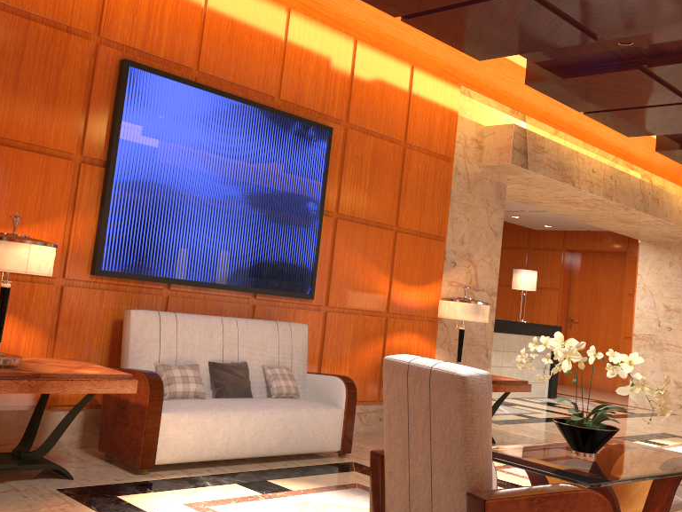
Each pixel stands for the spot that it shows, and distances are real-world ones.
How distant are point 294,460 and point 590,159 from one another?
5.60 meters

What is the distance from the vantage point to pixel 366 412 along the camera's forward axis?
283 inches

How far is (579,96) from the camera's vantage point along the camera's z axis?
732 cm

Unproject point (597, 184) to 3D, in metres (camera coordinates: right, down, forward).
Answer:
(3.07, -0.86, 9.46)

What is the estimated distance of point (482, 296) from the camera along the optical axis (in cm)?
843

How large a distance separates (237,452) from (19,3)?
3.11 meters

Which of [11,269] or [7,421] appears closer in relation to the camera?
[11,269]

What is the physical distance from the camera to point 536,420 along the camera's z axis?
9578 mm

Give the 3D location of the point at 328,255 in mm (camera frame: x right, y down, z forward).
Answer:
(-107, -9, 6683)

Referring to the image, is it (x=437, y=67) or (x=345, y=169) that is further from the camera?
(x=437, y=67)

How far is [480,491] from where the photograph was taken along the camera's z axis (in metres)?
2.61

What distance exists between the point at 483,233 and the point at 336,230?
7.51 ft

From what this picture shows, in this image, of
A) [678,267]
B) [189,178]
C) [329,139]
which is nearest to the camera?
[189,178]

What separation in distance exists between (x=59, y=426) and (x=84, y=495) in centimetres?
42

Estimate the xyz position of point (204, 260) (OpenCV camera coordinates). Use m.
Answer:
(-0.99, 0.03, 5.70)

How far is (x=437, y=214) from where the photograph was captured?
7.75 m

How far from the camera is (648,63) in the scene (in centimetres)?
634

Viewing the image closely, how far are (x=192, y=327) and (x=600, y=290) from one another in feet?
38.9

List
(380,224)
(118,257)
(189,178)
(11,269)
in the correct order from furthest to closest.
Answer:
(380,224) > (189,178) > (118,257) > (11,269)

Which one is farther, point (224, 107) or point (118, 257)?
point (224, 107)

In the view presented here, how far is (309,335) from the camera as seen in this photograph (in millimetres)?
6564

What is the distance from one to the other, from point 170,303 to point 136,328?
1.70 ft

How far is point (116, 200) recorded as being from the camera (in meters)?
5.17
